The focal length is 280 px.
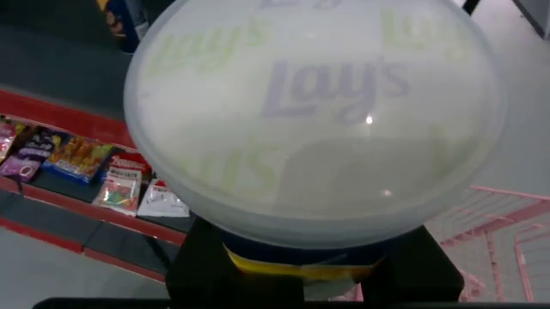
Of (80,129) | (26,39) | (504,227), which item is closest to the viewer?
(80,129)

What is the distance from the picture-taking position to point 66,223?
1.132m

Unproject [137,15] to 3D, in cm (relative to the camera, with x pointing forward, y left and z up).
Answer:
(44.0, 20.9, 21.8)

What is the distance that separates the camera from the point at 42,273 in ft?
3.571

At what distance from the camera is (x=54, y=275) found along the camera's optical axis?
1083 millimetres

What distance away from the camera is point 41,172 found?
0.815 metres

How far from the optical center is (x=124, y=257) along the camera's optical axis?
1.068m

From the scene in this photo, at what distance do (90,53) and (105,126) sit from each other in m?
0.184

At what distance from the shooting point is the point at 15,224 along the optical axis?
44.88 inches

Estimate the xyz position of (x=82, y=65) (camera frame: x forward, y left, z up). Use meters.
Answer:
(0.466, 0.311, 0.148)

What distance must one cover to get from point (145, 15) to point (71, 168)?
55.5cm

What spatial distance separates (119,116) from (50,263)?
1072 mm

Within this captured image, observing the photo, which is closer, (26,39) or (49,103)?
(49,103)

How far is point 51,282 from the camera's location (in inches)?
42.16

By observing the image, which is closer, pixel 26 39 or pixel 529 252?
pixel 26 39

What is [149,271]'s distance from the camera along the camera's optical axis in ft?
3.455

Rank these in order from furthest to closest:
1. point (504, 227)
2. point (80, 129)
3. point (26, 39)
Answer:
1. point (504, 227)
2. point (26, 39)
3. point (80, 129)

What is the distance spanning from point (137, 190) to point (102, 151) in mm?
184

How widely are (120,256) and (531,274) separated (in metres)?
1.243

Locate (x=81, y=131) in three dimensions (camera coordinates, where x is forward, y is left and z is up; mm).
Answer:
(408, 275, 34)

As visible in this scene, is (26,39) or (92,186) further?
(92,186)

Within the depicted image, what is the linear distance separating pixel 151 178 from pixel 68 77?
381 millimetres

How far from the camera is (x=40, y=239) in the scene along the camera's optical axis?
3.760 feet
